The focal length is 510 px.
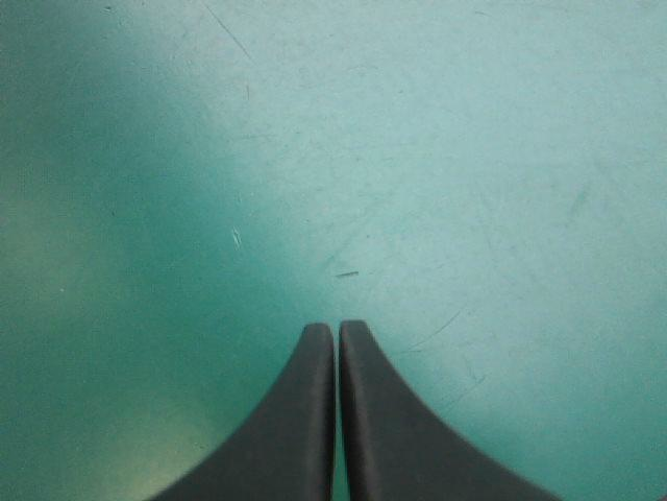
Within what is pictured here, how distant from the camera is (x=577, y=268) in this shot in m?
0.212

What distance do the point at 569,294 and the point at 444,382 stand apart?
0.062 meters

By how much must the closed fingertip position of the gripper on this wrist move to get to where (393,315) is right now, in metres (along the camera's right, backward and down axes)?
(0.025, -0.093, 0.006)

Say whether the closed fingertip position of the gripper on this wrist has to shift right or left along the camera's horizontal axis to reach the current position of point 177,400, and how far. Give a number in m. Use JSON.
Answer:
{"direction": "left", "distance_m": 0.064}

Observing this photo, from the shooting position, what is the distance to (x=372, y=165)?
230 mm

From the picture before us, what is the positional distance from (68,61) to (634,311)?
0.280 metres

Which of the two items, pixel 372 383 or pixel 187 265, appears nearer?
pixel 372 383

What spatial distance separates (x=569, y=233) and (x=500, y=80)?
75 millimetres

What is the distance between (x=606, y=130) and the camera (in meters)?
0.225

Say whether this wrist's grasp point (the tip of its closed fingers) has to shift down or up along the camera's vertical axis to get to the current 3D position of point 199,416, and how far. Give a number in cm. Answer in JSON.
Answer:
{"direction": "down", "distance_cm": 4.6}

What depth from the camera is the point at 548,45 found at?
0.237 m

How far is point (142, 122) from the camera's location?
246mm

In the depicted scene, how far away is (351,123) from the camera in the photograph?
0.236m

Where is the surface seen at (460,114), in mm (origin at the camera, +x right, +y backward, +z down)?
(59, -233, -50)

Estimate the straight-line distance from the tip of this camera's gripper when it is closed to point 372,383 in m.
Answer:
0.033

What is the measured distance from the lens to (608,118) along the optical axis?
0.743 ft

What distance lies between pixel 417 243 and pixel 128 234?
128mm

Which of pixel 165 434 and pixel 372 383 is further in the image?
pixel 165 434

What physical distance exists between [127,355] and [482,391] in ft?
0.478

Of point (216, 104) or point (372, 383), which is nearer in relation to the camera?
point (372, 383)

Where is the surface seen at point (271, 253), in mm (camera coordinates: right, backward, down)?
(-25, -224, 12)

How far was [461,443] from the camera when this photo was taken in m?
0.071

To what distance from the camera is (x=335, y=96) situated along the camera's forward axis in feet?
0.788

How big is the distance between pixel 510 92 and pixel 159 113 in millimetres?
162

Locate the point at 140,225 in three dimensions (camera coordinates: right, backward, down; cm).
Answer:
(-8.5, -23.3, 0.1)
